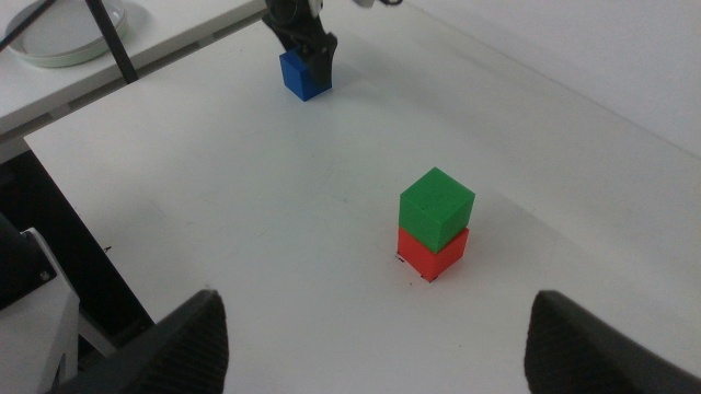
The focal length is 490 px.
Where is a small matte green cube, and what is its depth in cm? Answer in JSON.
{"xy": [436, 201], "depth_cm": 44.6}
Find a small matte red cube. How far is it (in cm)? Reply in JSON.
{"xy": [429, 263], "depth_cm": 49.3}
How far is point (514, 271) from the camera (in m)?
0.522
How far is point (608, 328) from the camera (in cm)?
9.7
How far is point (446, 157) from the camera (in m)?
0.623
